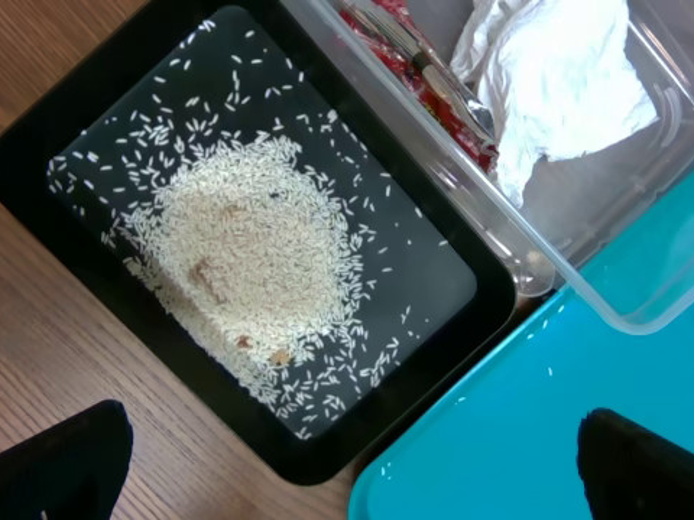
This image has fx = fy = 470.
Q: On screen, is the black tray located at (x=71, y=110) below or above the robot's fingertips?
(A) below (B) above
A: (B) above
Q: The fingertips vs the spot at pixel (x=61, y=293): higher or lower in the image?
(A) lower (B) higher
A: (A) lower
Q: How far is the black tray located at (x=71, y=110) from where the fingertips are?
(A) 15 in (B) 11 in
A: (B) 11 in
